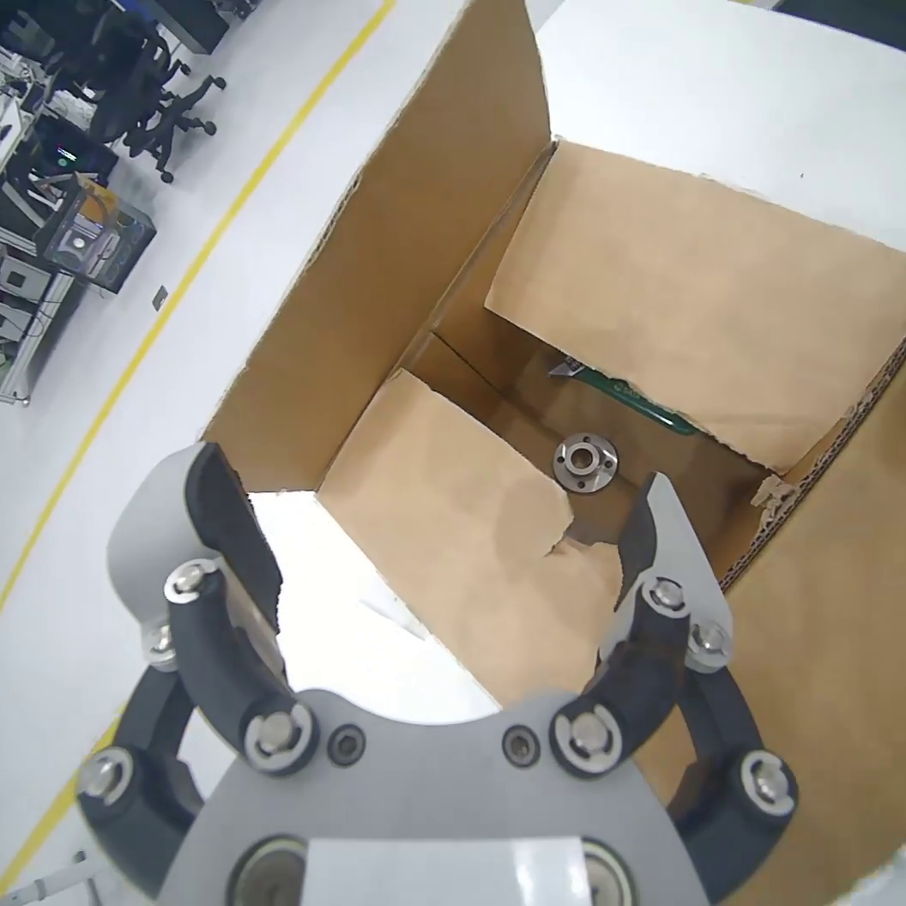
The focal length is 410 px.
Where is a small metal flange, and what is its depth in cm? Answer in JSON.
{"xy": [584, 461], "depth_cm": 37.9}
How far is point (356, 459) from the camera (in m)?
0.299
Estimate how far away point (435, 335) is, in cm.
30.6
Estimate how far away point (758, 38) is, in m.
0.370
